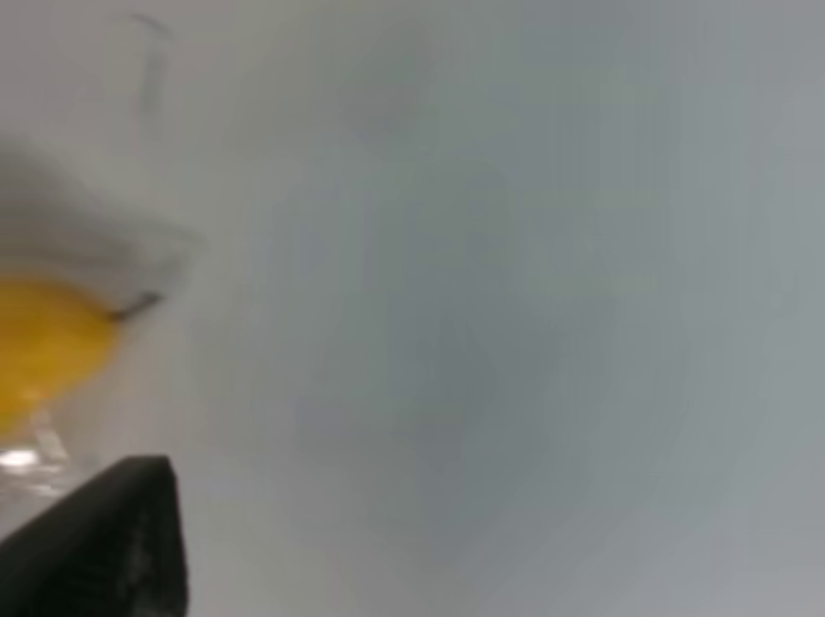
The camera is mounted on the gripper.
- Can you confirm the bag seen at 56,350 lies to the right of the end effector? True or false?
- False.
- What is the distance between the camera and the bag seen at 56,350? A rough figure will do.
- 36 cm.
